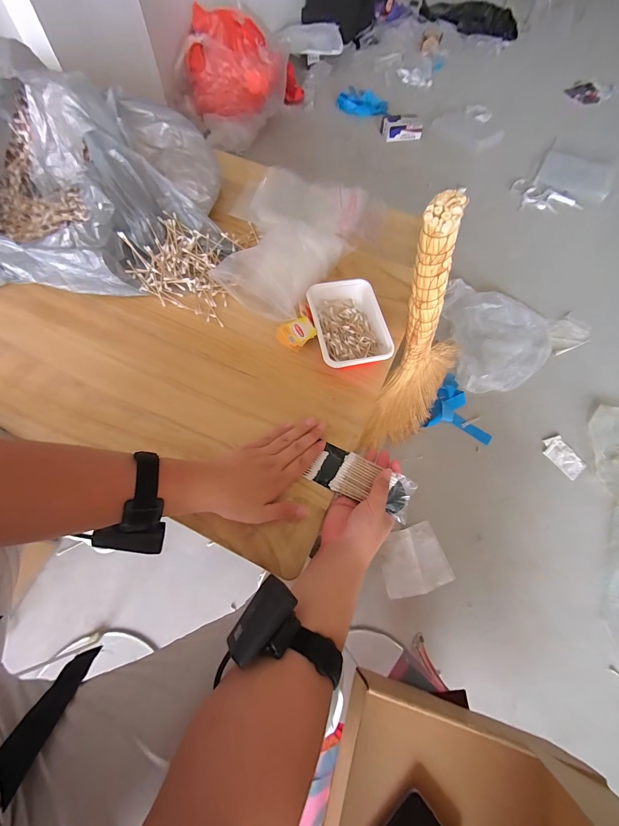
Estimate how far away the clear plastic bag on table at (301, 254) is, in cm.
63.7
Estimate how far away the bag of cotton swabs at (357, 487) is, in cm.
44.6
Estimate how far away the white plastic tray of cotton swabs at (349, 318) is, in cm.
54.7
